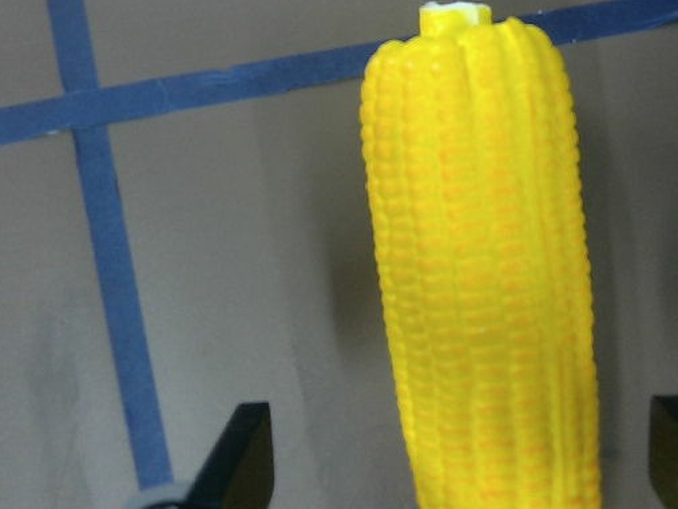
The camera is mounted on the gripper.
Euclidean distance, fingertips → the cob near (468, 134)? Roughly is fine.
7 cm.
